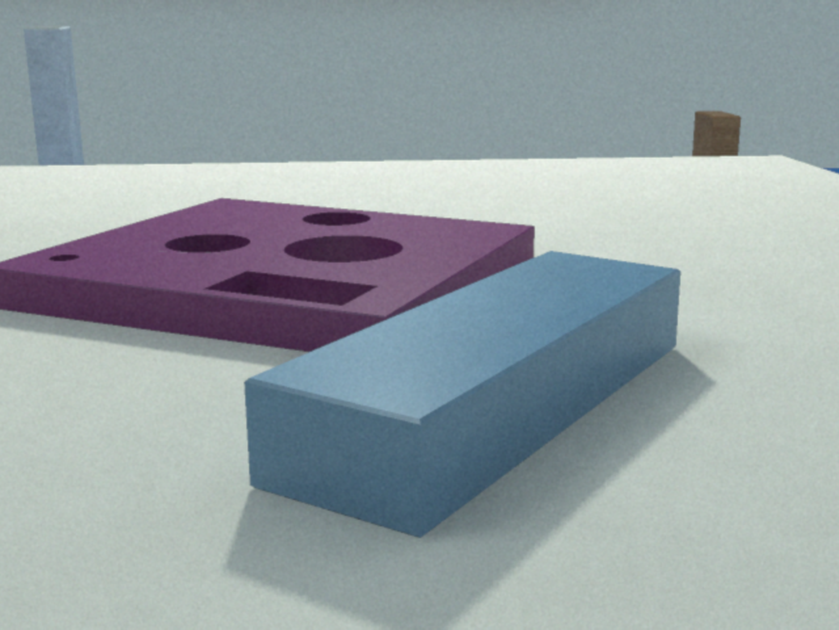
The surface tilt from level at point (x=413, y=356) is 0 deg.
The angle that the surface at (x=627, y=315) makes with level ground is 90 deg.
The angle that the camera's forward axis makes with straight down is 73 deg.
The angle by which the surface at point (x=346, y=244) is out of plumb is 0 deg.
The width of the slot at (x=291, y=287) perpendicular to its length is 25mm.
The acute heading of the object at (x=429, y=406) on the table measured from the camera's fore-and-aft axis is 34 deg.
